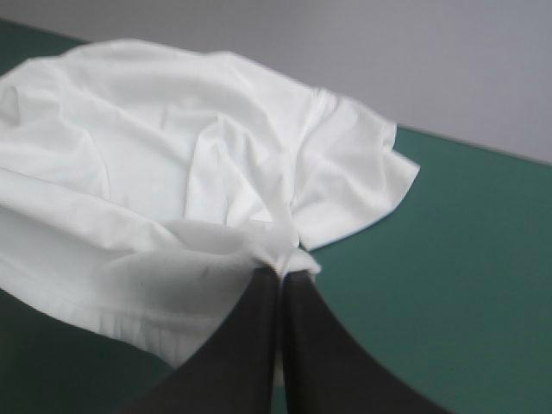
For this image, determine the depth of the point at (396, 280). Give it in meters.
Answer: 0.403
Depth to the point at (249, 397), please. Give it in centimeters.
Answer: 6.2
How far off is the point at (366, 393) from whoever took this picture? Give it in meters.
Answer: 0.064
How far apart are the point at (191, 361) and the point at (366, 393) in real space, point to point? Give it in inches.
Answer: 1.2
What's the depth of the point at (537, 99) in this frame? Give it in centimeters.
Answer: 52.3
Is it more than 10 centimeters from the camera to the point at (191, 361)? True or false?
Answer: false
